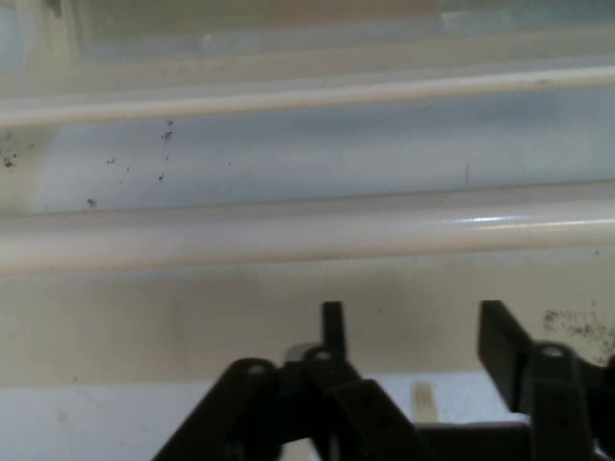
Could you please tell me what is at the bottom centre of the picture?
It is part of a robotic gripper.
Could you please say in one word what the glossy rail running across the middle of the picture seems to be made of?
Plastic
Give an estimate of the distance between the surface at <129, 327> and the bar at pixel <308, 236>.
approx 14.6 cm
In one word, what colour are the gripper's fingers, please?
Black
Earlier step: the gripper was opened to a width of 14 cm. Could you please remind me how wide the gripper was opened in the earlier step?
The gripper was opened to a width of 14 cm.
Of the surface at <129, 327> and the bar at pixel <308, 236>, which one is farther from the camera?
The surface at <129, 327>.
